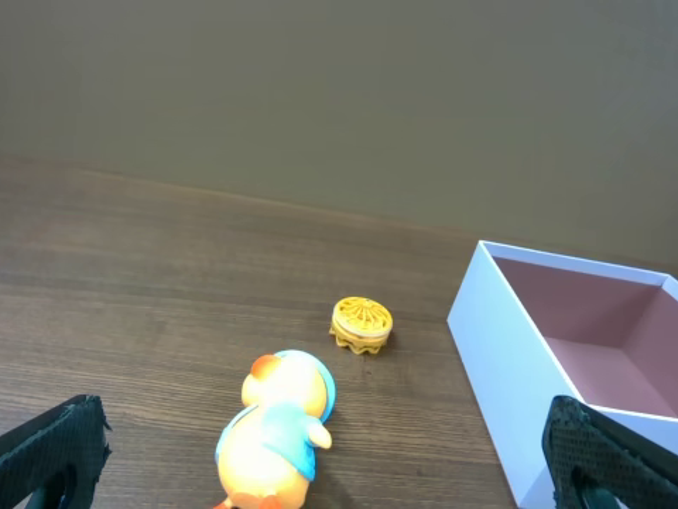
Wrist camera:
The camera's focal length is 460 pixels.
Question: Moving straight at a fixed speed, which of the yellow spoked wheel toy or the duck would take the camera fewer seconds to touch? Format: JSON
Answer: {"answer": "the duck"}

Question: Pulling a blind down over this picture from the top, which disappears first: the yellow spoked wheel toy or the duck? Format: JSON
Answer: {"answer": "the yellow spoked wheel toy"}

Question: Would the duck need a longer hook than the yellow spoked wheel toy to pull it in to the camera? Format: JSON
Answer: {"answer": "no"}

